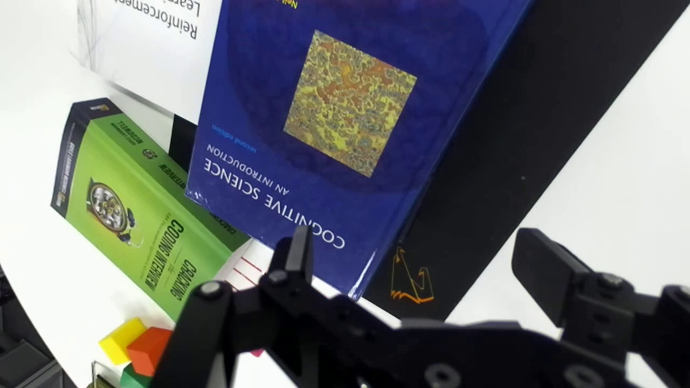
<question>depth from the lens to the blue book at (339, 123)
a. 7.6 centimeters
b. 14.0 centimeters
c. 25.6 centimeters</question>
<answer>c.</answer>
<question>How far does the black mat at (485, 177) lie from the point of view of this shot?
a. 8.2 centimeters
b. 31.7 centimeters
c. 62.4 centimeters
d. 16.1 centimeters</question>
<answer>b.</answer>
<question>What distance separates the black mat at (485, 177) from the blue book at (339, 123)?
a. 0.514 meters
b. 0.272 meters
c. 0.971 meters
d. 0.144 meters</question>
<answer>d.</answer>
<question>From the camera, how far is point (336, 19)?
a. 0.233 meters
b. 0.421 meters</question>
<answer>a.</answer>
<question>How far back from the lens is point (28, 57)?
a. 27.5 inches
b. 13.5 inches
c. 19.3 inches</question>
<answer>c.</answer>
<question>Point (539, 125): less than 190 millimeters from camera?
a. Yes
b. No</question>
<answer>b.</answer>
